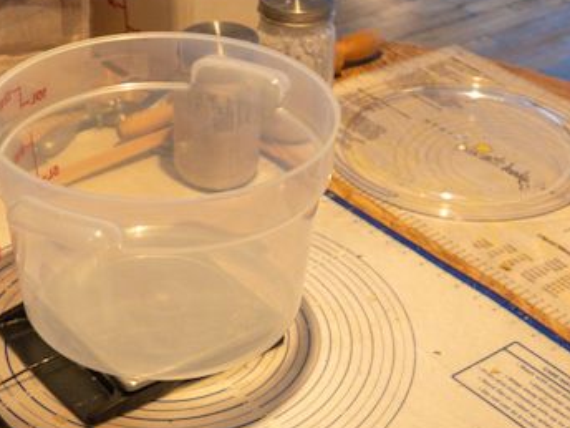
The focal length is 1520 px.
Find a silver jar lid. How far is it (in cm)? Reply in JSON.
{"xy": [295, 2], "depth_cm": 165.3}
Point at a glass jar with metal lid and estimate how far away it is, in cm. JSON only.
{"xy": [299, 24], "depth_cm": 164.9}
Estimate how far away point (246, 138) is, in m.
1.580
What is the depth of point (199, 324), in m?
1.388
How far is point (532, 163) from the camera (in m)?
1.689
